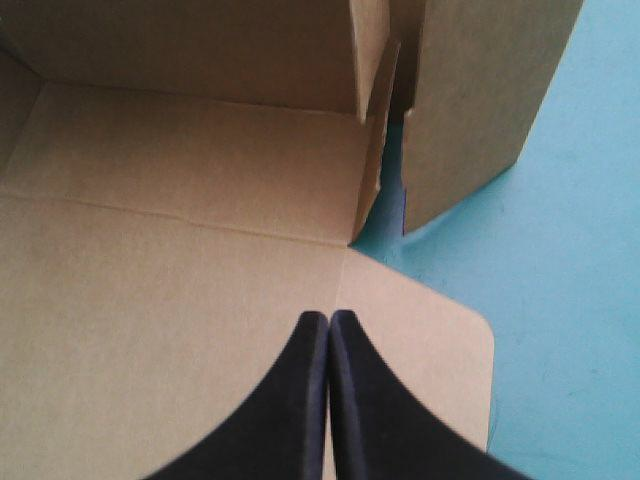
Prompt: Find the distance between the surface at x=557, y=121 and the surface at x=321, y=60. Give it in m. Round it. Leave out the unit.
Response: 0.17

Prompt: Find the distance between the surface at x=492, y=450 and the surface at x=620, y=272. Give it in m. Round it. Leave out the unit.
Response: 0.13

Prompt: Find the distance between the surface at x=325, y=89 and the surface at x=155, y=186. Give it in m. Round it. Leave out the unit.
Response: 0.14

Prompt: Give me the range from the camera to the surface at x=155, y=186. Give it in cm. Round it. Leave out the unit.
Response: 36

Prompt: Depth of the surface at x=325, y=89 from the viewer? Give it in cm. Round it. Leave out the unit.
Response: 33

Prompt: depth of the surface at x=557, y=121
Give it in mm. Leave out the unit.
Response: 338

